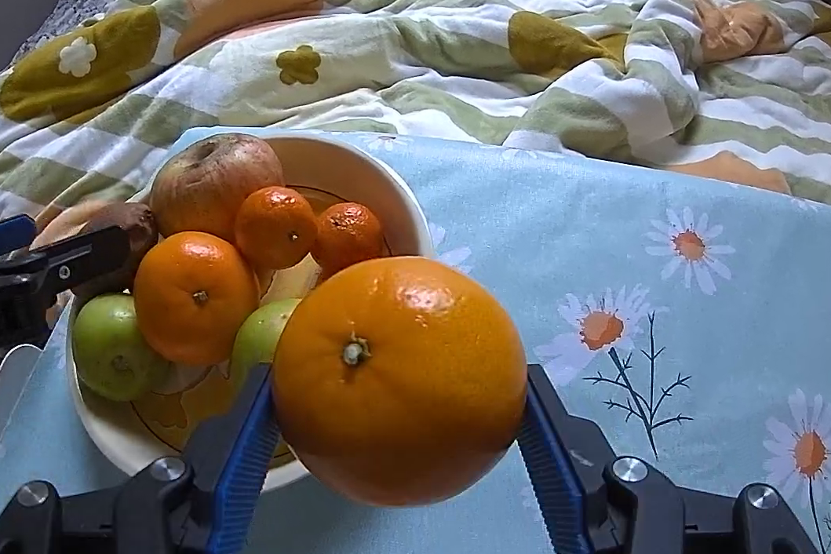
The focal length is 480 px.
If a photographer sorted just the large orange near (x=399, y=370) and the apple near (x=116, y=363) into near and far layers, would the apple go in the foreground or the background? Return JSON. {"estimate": "the background"}
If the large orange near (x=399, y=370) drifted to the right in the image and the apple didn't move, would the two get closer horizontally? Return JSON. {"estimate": "no"}
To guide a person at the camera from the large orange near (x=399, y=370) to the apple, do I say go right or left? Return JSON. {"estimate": "left"}
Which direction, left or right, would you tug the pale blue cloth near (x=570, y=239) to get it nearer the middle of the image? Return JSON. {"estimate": "left"}
